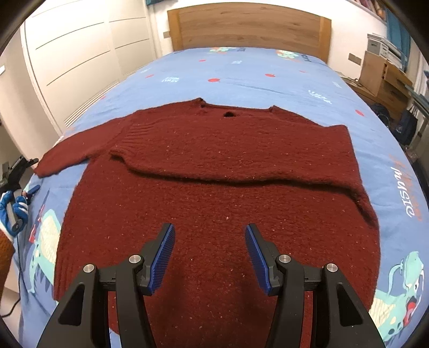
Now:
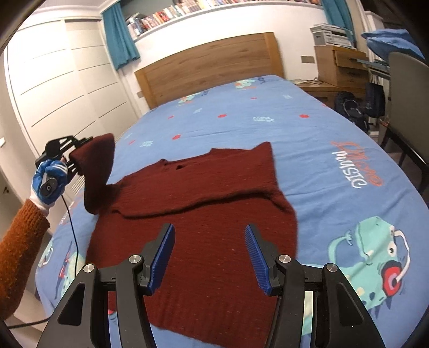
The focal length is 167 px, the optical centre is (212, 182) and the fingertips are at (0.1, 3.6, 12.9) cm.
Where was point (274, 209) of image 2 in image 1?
[359, 216]
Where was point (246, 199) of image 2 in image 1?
[331, 193]
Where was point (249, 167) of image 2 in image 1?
[331, 150]
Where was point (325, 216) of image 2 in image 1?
[390, 237]
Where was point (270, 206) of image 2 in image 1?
[355, 210]
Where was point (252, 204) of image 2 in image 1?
[339, 202]
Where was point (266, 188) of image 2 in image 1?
[358, 187]
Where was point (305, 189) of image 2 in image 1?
[377, 200]
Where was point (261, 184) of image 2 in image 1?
[351, 179]
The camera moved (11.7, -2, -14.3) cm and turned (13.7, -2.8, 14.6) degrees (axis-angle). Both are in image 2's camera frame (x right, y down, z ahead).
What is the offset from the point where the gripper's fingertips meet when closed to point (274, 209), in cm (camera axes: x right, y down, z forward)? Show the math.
In image 1: (359, 216)
Lens distortion: too large to triangulate
Depth ≈ 28.5 cm
Right of the camera ≈ 11.3 cm
Down from the camera ≈ 4.9 cm
From the fingertips = (right, down, depth) - fingertips = (11.3, 4.9, 28.5) - (0.1, 3.6, 12.9) = (11.2, 1.3, 15.6) cm
Is that point where the fingertips would close? no
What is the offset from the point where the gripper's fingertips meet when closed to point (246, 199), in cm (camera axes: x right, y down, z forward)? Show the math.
In image 1: (331, 193)
Lens distortion: too large to triangulate
Depth ≈ 32.3 cm
Right of the camera ≈ 6.8 cm
Down from the camera ≈ 3.4 cm
From the fingertips = (right, down, depth) - fingertips = (6.8, 3.4, 32.3) - (0.1, 3.6, 12.9) = (6.7, -0.2, 19.4) cm
Is that point where the fingertips would close? no
